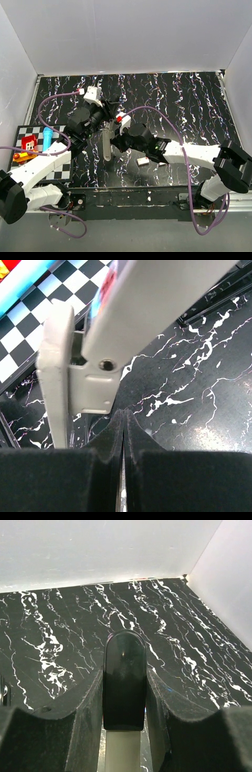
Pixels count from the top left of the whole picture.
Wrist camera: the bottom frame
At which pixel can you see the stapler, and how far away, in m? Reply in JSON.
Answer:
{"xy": [124, 661], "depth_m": 0.128}

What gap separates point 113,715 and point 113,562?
0.60 meters

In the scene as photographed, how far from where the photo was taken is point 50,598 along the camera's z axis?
1.826ft

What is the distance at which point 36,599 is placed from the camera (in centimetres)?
53.9

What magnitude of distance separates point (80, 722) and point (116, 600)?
0.59m

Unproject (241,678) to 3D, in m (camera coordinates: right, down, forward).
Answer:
(0.329, 0.093, 0.579)

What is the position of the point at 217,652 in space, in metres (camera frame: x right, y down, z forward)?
(0.277, 0.020, 0.620)

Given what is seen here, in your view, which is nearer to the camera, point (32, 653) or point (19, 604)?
point (32, 653)

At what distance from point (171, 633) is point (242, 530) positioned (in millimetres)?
424

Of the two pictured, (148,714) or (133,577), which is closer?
(148,714)

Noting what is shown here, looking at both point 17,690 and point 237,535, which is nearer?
point 17,690

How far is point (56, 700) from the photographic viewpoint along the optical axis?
0.282ft

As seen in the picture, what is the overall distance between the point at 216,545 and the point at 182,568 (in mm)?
145

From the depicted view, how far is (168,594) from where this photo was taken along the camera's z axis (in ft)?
2.44

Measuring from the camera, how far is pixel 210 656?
600 millimetres

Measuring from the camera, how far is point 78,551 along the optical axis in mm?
560

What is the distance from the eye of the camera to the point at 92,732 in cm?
9.5

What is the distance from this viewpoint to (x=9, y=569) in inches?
19.94
